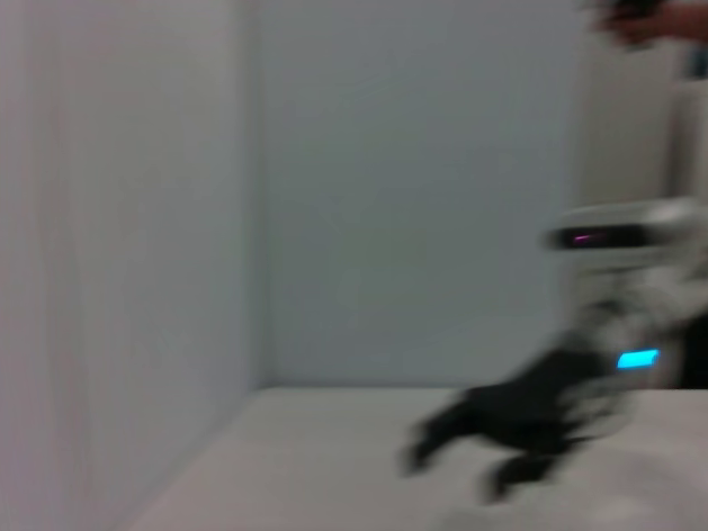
Of the point at (384, 469) and the point at (240, 316), the one nearer the lens is the point at (384, 469).
The camera sees the point at (229, 219) at a depth of 34.3 in.
In camera coordinates, the point at (97, 514) has a depth of 24.2 in.
From the lens, the point at (323, 507) is about 24.3 in away.
The point at (143, 376) has a depth from the camera of 27.1 in.
A straight line from the point at (229, 219) to the point at (384, 469) would be 14.7 in long.
The point at (95, 475) is at a depth of 23.9 in.
